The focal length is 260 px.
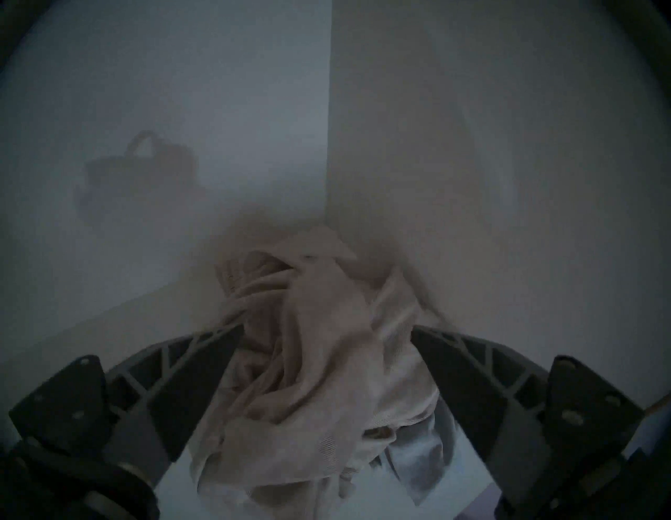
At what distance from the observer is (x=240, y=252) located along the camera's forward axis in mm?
466

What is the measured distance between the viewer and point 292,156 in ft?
1.281

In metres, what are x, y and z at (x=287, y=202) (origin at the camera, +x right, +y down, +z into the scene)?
(-0.079, -0.096, 0.451)

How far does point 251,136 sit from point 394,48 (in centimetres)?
20.7

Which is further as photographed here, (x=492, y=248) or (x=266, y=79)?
(x=266, y=79)

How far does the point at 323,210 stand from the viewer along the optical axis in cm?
51.4

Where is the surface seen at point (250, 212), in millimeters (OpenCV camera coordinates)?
(-136, -74, 421)

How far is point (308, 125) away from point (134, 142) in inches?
9.13

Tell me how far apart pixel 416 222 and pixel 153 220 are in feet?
1.173

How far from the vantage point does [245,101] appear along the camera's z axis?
0.299m

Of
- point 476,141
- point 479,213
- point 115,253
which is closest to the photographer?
point 476,141

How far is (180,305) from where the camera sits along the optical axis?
402 mm

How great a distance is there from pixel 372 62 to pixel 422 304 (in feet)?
1.049

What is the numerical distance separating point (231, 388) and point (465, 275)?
1.033ft

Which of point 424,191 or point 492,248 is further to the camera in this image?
point 424,191

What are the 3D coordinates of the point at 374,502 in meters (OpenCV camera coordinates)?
(0.049, 0.283, 0.246)

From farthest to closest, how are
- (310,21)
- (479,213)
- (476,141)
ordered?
(310,21) → (479,213) → (476,141)

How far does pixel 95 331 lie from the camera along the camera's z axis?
358 millimetres

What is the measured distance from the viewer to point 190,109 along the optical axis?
0.270m

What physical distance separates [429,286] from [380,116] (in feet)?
0.736

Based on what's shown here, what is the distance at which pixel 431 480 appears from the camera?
26.1cm

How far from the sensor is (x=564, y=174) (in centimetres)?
15.5

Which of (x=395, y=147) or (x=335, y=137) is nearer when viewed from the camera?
(x=395, y=147)
